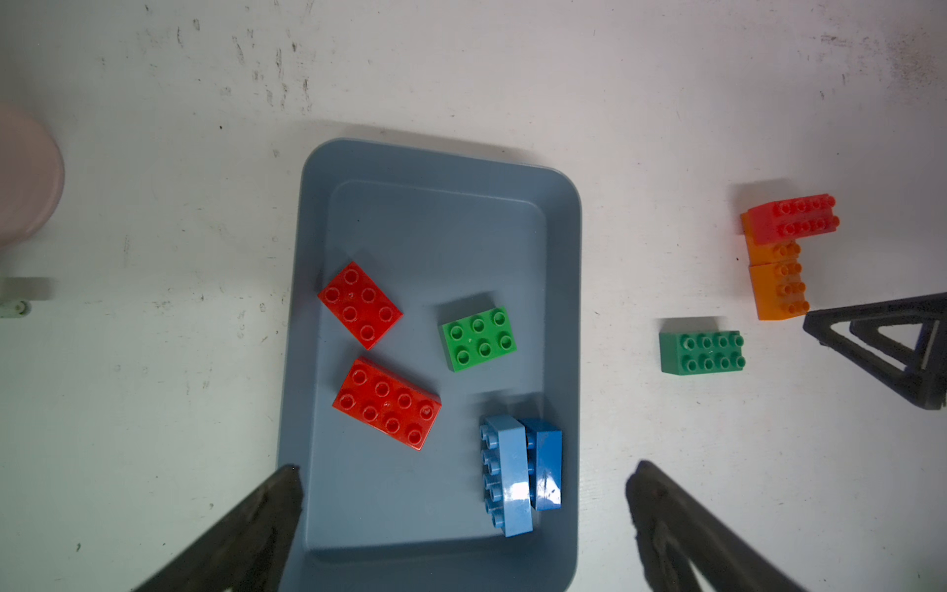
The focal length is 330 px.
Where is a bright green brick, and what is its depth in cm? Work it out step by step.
Pixel: (478, 338)
Edge pixels: (446, 349), (510, 328)
Size in the image = sqrt((510 - 446)**2 + (349 - 328)**2) = 67 px
True size ~ 4.8 cm
Distance = focal length * true size / size in the image = 330 * 4.8 / 67 = 23.6 cm
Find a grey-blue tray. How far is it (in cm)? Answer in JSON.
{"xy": [461, 231], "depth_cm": 25.7}
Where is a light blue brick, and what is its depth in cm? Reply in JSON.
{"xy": [501, 430], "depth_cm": 21.8}
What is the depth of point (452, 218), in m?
0.256
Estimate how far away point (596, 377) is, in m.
0.272
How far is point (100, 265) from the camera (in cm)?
20.9
